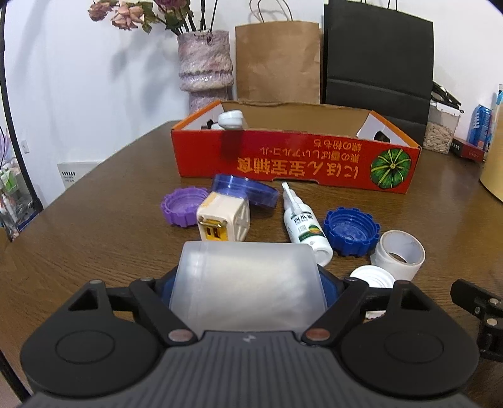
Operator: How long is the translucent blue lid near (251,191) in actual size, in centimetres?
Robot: 6.2 centimetres.
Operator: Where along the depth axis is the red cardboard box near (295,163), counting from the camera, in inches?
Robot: 10.9 inches.
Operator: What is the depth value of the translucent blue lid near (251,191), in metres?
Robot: 0.204 metres.
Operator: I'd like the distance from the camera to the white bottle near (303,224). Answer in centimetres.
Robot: 18.5 centimetres.
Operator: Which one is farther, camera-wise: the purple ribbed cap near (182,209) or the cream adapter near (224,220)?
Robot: The purple ribbed cap.
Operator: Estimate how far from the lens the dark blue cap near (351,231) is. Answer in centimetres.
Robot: 20.2 centimetres.
